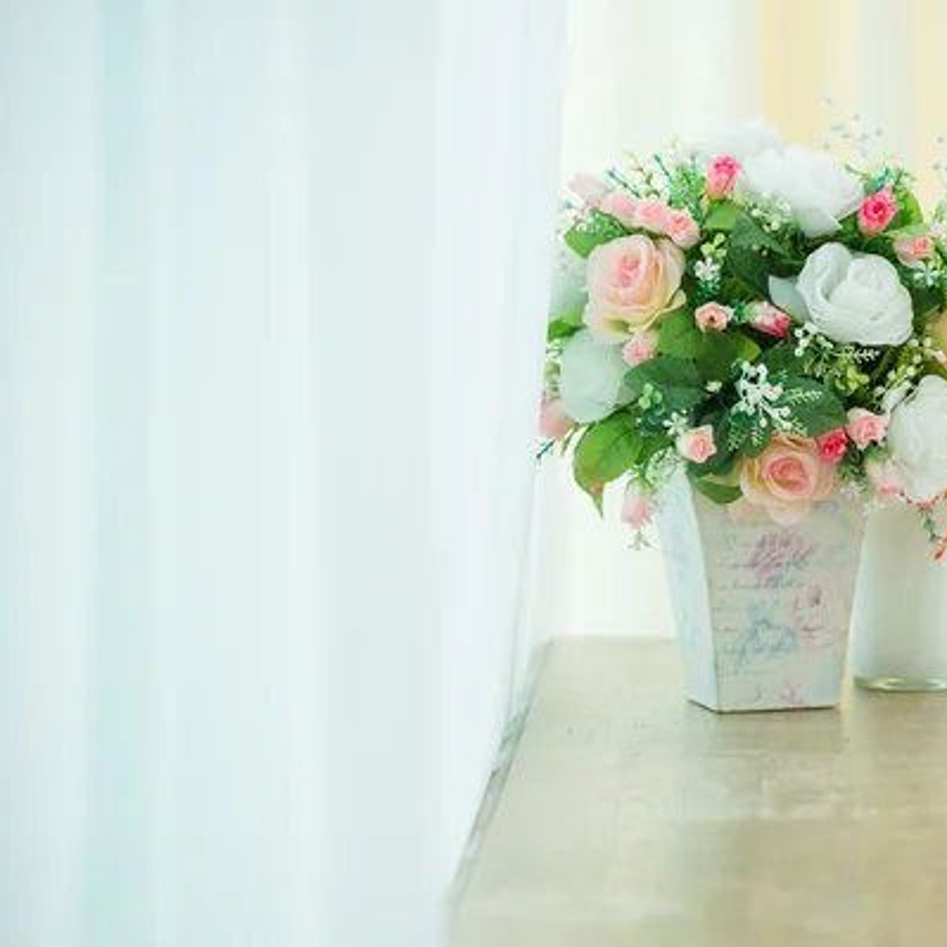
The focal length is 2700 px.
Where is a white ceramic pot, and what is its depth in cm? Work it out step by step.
Location: (760, 601)
Edges: (682, 478), (805, 706)
Apparent size = √((805 − 682)² + (706 − 478)²) = 259 px
Physical size ≈ 14.8 cm
Depth = focal length × physical size / apparent size = 2700 × 14.8 / 259 = 154.3 cm
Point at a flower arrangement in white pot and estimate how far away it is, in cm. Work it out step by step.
Location: (760, 385)
Edges: (755, 708), (770, 129)
Apparent size = √((770 − 755)² + (708 − 129)²) = 579 px
Physical size ≈ 31.8 cm
Depth = focal length × physical size / apparent size = 2700 × 31.8 / 579 = 148.3 cm
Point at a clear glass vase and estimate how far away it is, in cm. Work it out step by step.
Location: (907, 606)
Edges: (903, 504), (910, 689)
Apparent size = √((910 − 903)² + (689 − 504)²) = 185 px
Physical size ≈ 11.1 cm
Depth = focal length × physical size / apparent size = 2700 × 11.1 / 185 = 162.0 cm
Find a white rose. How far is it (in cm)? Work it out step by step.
Location: (848, 297)
Edges: (770, 281), (910, 316)
Apparent size = √((910 − 770)² + (316 − 281)²) = 144 px
Physical size ≈ 7.7 cm
Depth = focal length × physical size / apparent size = 2700 × 7.7 / 144 = 144.4 cm
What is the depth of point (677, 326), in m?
1.469
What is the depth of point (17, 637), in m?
1.467
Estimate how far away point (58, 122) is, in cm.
145.7
